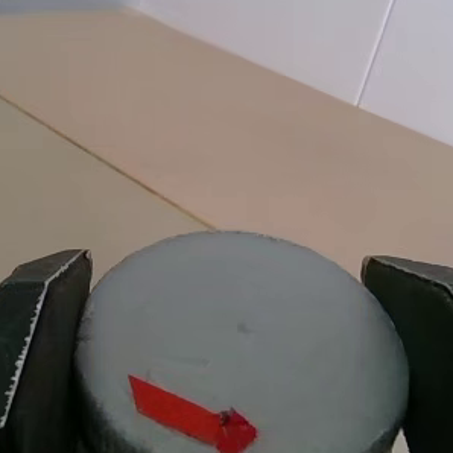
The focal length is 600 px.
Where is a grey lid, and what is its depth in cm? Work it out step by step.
Position in the image: (240, 321)
Opposite edges: (79, 377), (406, 377)
Apparent size = 406 - 79 = 327 px
Physical size ≈ 4.3 cm
Distance from the camera = focal length * physical size / apparent size = 600 * 4.3 / 327 = 7.9 cm
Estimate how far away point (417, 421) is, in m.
0.08
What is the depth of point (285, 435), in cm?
7.1
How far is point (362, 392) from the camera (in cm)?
7.7
